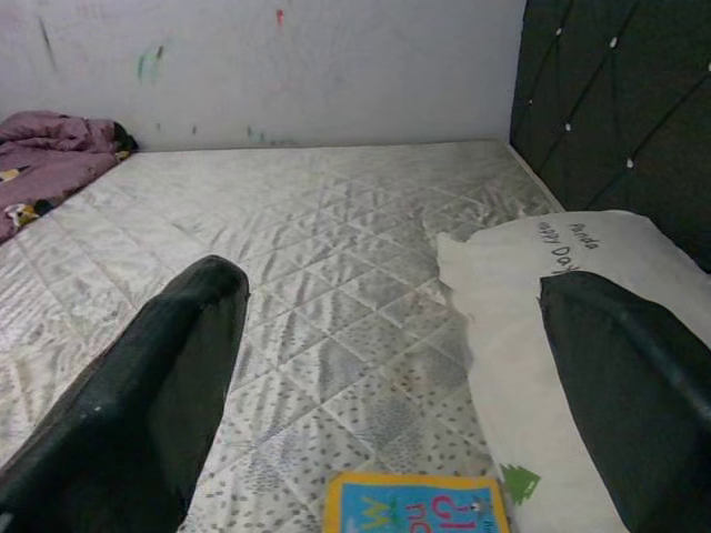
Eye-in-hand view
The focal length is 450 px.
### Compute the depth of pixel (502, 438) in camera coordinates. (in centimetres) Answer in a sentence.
From where the picture was taken, pixel (502, 438) is about 46.3 cm away.

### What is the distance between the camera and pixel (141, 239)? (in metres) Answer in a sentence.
From where the picture was taken, pixel (141, 239) is about 1.023 m away.

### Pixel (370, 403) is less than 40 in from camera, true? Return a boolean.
true

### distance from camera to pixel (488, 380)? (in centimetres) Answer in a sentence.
In this image, the depth of pixel (488, 380) is roughly 52.3 cm.

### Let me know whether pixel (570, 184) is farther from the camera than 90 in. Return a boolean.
false

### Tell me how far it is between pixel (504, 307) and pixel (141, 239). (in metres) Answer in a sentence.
Pixel (504, 307) and pixel (141, 239) are 0.822 m apart.

